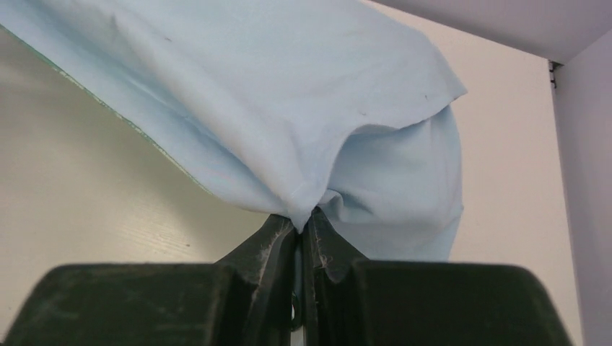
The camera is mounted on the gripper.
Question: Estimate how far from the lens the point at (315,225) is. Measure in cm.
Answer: 11.1

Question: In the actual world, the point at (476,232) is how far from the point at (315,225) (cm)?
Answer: 43.0

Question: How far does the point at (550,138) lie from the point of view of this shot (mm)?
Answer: 552

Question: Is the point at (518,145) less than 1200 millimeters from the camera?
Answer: Yes

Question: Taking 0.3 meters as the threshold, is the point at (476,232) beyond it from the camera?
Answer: Yes

